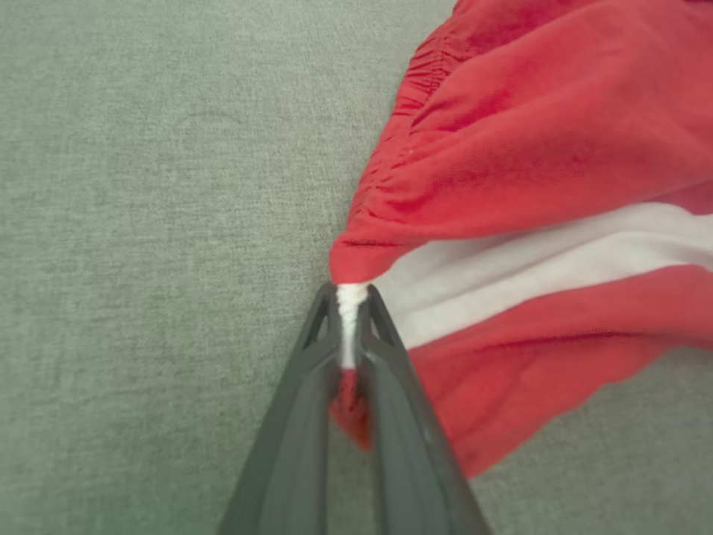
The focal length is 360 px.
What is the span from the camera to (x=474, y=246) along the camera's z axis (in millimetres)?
120

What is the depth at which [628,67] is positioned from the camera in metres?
0.109

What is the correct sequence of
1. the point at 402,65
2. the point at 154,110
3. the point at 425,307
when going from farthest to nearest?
the point at 402,65, the point at 154,110, the point at 425,307

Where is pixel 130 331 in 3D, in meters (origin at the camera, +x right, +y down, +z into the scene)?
(-0.062, 0.018, 0.094)

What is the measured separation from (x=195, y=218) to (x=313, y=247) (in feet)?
0.129

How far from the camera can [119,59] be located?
5.66 inches

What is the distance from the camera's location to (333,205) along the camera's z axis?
12.8cm

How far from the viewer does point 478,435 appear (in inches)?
3.99

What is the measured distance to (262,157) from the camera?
13.2 cm

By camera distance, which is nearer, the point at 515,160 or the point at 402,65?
the point at 515,160

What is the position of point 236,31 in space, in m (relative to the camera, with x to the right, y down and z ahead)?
(-0.057, -0.113, 0.170)

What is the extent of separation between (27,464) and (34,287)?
0.154 feet

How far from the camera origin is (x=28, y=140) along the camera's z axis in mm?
115

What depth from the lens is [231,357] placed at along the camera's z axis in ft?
0.319

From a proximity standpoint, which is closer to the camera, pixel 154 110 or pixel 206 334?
pixel 206 334

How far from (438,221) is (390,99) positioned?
3.38 inches

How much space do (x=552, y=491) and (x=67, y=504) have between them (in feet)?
0.423
